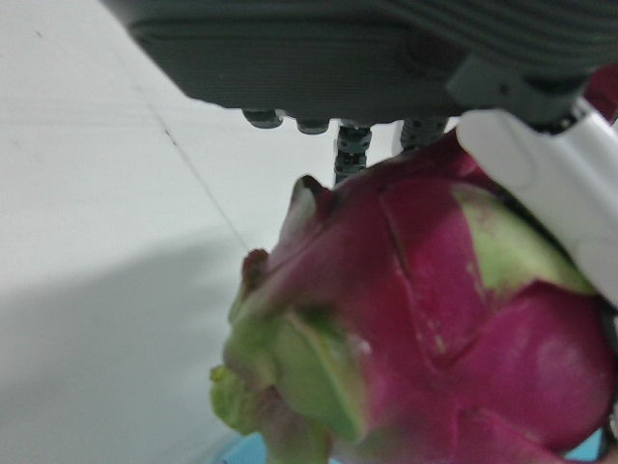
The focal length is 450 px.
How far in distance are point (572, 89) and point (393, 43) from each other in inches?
1.11

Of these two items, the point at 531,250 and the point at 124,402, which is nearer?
the point at 531,250

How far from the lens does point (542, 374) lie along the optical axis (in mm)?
79

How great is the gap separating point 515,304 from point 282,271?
46mm

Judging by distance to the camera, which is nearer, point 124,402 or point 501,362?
point 501,362

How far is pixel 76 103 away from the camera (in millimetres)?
336

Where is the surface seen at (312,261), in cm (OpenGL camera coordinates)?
(0.0, -0.6, -8.9)

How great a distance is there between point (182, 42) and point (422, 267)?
0.192ft

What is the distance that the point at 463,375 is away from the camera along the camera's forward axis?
7.7 centimetres

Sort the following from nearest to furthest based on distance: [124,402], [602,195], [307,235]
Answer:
1. [602,195]
2. [307,235]
3. [124,402]

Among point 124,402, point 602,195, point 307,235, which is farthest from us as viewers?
point 124,402

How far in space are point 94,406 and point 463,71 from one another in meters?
0.25

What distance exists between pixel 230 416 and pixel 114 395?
18.0 cm

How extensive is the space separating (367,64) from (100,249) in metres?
0.26

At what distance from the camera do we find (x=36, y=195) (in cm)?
28.0

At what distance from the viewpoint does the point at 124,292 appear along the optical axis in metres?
0.28

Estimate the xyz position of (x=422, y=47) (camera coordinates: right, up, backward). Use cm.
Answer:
(1.9, 3.0, -7.4)

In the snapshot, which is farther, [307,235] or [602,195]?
[307,235]

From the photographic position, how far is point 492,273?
80 mm

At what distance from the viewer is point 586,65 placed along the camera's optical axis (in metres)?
0.06

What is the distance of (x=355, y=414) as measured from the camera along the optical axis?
77mm

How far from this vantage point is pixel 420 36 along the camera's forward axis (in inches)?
2.81

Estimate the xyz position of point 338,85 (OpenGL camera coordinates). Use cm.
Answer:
(0.5, 2.7, -8.4)
